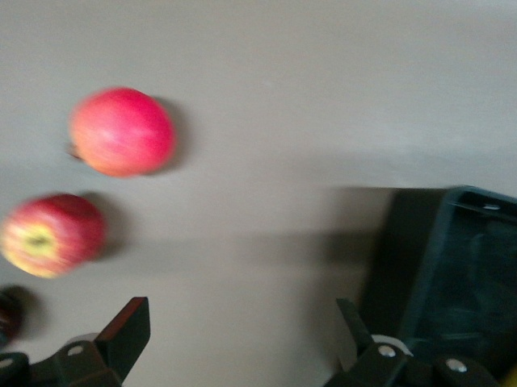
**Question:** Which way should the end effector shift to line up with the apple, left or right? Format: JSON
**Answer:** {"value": "left"}

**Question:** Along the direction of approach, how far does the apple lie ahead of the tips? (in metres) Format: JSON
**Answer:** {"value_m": 0.086}

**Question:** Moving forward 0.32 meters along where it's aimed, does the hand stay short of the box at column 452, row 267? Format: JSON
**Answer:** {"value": false}

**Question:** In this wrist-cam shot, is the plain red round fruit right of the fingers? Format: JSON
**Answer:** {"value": false}

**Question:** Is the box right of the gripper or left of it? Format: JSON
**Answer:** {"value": "right"}

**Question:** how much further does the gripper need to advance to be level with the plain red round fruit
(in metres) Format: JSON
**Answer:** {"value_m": 0.079}

